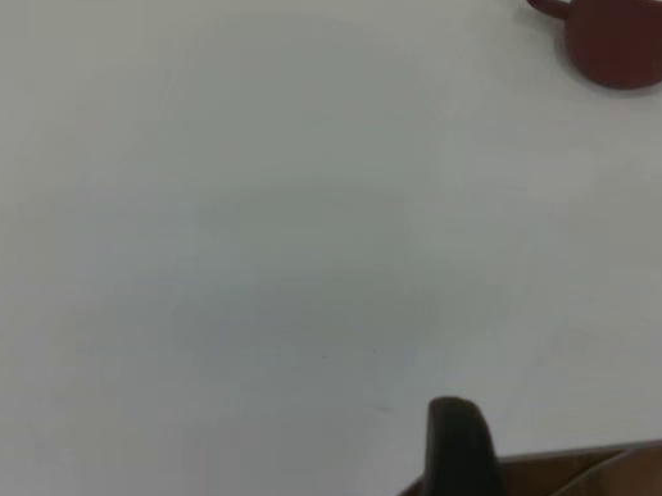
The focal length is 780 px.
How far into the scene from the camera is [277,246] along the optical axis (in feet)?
1.73

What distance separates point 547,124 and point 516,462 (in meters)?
0.25

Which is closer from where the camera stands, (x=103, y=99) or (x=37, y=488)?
(x=37, y=488)

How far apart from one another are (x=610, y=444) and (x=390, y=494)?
0.441ft

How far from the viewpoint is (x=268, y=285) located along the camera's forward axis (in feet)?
1.68

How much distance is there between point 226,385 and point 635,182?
31.4cm

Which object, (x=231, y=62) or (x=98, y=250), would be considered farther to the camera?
(x=231, y=62)

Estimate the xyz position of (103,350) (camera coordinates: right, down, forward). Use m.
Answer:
(-0.142, 0.064, 0.490)

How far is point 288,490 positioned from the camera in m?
0.45

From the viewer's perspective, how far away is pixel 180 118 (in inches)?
22.62

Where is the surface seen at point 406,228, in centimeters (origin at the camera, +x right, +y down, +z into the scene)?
(5.1, -1.3, 53.4)

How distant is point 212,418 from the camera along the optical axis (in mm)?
471

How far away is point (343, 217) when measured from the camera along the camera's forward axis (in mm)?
537

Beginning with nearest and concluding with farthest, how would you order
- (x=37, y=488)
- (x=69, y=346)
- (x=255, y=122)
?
(x=37, y=488)
(x=69, y=346)
(x=255, y=122)

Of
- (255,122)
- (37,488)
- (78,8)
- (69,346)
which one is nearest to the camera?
(37,488)

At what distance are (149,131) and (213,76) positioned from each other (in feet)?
0.22

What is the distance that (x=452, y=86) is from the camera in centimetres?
59.1

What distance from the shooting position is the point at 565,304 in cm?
50.8

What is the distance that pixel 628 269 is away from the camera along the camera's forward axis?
0.52 m

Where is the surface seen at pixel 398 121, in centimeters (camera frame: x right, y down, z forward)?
(4.9, -9.3, 57.6)

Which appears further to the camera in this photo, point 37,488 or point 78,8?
point 78,8

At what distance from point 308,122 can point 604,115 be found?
0.707 feet

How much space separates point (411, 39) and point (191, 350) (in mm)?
296
